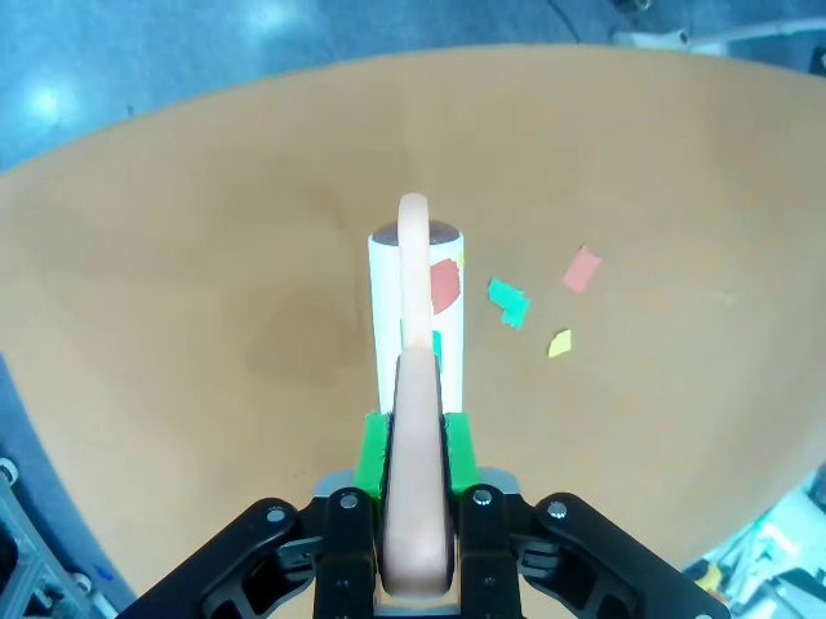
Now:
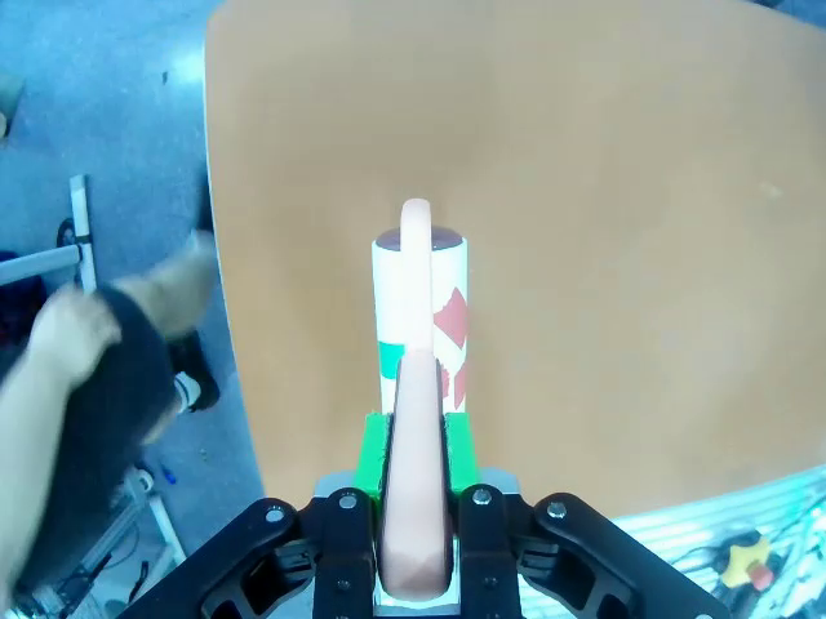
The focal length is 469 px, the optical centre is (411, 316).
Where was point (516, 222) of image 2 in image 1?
hidden
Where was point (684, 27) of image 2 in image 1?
[635, 113]
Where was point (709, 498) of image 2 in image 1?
hidden
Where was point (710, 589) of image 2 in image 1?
hidden
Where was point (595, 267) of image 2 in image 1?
[527, 454]
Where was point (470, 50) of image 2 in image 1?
[332, 218]
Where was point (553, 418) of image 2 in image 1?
hidden
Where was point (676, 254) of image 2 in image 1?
[620, 410]
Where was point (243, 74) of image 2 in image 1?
[27, 299]
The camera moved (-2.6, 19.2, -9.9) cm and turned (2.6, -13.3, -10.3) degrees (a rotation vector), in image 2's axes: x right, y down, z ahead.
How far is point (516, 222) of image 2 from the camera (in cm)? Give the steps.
Same point in image 1: hidden, so can't triangulate
Estimated depth: about 41.1 cm
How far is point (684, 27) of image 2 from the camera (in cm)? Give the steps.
Same point in image 1: (635, 113)
Lens distortion: too large to triangulate
Estimated depth: about 34.9 cm
